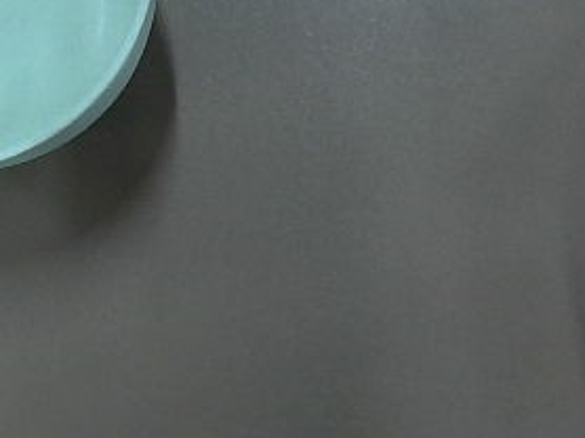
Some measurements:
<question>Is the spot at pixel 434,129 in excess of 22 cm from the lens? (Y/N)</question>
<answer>Y</answer>
